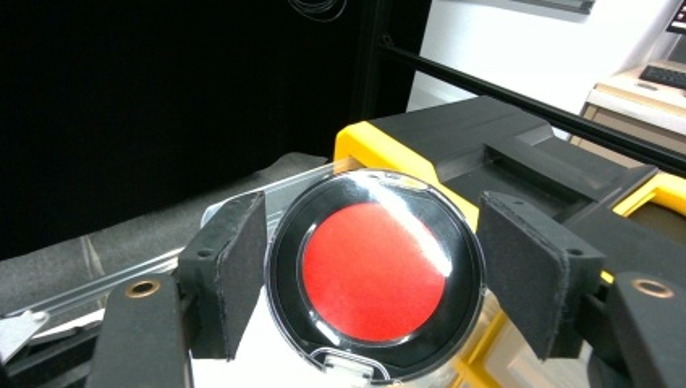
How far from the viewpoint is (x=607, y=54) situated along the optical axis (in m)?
1.041

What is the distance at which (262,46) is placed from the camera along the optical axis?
1.250 m

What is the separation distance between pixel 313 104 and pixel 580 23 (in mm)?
988

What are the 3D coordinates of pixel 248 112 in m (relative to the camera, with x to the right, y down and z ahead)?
(-0.368, -0.318, 1.376)

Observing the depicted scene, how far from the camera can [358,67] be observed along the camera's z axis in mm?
1412

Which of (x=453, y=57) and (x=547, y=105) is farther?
(x=453, y=57)

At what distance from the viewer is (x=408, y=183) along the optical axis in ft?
0.302

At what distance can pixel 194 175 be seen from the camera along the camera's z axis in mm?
1404

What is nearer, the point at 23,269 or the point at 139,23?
the point at 139,23

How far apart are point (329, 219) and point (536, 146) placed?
20.0 cm

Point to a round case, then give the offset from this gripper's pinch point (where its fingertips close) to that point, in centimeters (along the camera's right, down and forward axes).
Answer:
[374, 274], offset (-0.1, 1.4, -2.3)

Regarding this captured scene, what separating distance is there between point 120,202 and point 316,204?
1.417 metres

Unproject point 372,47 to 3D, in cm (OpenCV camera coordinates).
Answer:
(11.6, -55.5, 133.5)

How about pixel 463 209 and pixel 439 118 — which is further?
pixel 439 118

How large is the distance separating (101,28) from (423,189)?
1168mm

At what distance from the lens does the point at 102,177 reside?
46.01 inches

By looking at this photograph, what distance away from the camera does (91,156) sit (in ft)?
3.635

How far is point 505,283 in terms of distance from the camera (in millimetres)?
86
